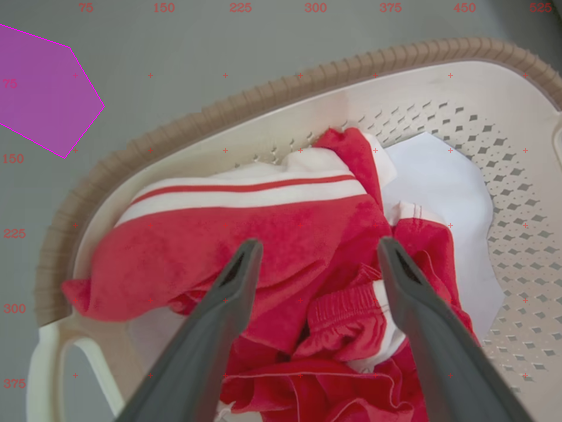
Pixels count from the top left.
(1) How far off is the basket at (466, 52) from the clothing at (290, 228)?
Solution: 14.6 centimeters
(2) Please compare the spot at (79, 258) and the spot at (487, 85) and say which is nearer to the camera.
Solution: The spot at (79, 258)
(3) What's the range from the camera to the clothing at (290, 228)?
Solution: 13.7 centimeters
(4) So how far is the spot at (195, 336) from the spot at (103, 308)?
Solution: 7.5 centimeters
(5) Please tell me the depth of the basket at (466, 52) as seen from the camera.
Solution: 15.7 centimeters
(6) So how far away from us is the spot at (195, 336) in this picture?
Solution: 7.1 centimeters
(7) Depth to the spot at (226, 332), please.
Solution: 7.7 centimeters
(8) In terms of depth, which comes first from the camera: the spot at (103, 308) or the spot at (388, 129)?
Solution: The spot at (103, 308)
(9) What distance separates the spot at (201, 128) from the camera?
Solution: 14.4 centimeters
